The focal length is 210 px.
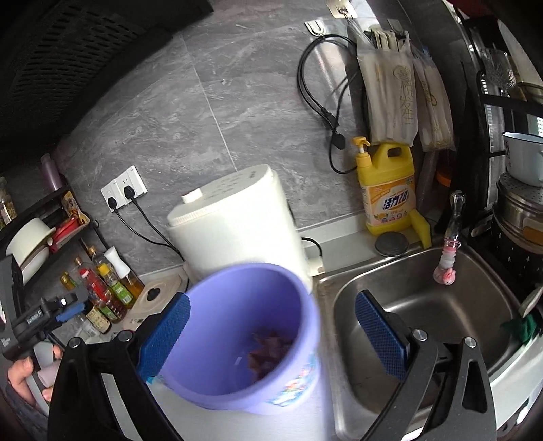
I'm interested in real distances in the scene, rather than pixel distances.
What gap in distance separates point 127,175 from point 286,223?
47.3cm

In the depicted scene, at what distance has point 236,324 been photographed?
12.49 inches

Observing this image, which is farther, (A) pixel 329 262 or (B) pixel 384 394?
(A) pixel 329 262

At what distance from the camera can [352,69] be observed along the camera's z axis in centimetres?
33.9

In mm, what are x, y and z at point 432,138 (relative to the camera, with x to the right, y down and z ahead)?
(363, -211, 329)

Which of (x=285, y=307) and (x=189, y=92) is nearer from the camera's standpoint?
(x=285, y=307)

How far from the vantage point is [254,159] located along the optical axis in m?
0.464

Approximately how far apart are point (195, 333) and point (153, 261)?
45.9 cm

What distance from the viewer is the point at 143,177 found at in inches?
18.87

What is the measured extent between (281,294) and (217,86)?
1.465 feet

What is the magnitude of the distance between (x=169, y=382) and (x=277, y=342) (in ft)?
0.589

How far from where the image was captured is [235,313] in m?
0.310

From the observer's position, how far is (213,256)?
0.307 m

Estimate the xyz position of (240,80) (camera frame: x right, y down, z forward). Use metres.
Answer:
(-0.068, -0.336, 0.370)

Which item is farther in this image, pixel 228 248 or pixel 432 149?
pixel 432 149

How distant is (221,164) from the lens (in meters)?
0.470

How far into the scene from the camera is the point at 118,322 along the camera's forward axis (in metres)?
0.527
